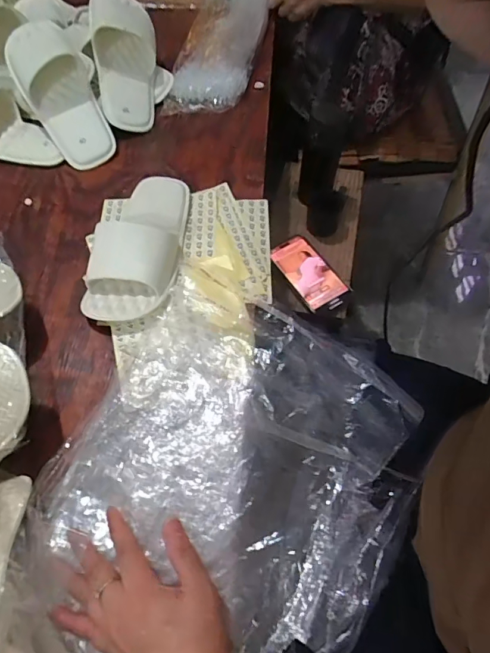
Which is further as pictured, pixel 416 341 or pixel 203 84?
pixel 416 341

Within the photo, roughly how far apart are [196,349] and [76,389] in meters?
0.138

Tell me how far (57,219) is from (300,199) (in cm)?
44.1

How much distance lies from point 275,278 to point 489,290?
0.921 meters

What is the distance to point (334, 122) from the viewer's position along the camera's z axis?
0.973 m

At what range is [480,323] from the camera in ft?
4.201

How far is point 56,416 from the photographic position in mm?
452

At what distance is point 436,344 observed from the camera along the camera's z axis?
1251mm

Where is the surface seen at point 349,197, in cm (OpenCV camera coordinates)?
(19.9, -24.5, 84.5)

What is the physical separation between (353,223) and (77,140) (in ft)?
1.590

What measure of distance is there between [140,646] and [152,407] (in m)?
0.205

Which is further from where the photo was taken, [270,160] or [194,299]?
[270,160]

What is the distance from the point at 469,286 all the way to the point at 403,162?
0.544 meters

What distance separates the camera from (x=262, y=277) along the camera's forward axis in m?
0.537

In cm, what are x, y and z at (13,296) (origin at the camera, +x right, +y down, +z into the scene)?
(-24.7, -3.2, 46.2)

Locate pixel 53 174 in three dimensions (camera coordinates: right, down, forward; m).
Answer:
(-0.279, -0.221, 0.639)

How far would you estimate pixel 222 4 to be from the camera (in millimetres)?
901

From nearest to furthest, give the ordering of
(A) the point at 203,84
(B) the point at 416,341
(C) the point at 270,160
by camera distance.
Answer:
(A) the point at 203,84 → (C) the point at 270,160 → (B) the point at 416,341

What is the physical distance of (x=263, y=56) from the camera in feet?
2.526

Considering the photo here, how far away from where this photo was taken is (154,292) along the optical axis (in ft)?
1.660

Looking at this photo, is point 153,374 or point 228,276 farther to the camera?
point 228,276

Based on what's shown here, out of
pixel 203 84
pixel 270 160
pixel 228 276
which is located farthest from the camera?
pixel 270 160

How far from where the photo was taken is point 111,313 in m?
0.493
